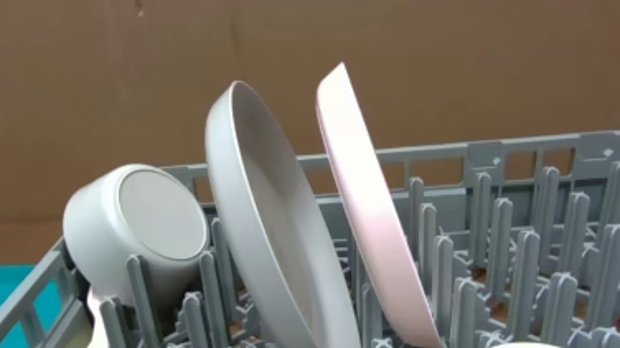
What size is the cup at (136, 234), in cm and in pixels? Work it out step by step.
Actual size ≈ 10.5 cm
Endpoints: (103, 177), (175, 299)
Size in the image = √((175 - 103)² + (299 - 177)²) = 142 px
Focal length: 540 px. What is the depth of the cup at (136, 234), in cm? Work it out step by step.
Distance from the camera = focal length × actual size / size in the image = 540 × 10.5 / 142 = 39.9 cm
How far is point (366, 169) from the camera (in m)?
0.28
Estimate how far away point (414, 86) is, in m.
0.55
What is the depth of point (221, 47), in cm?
56.8
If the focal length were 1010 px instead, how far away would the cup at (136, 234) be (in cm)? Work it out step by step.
Distance from the camera = focal length × actual size / size in the image = 1010 × 10.5 / 142 = 74.7 cm
